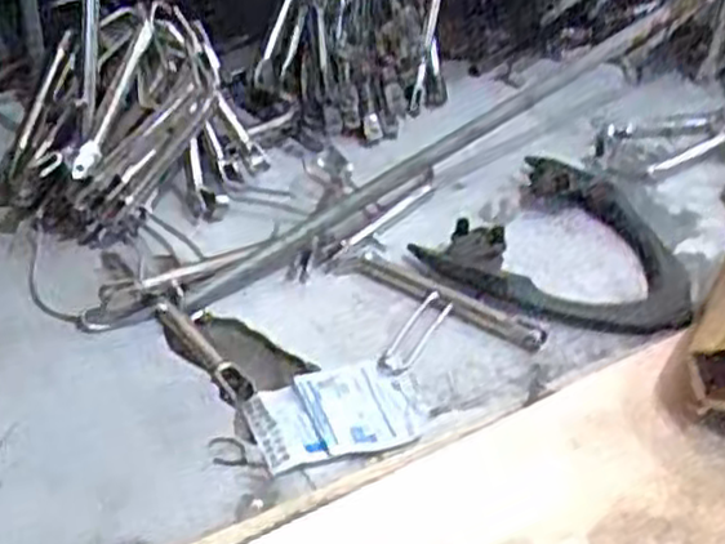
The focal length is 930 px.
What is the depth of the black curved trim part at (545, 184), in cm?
112.2
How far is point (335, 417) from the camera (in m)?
0.917
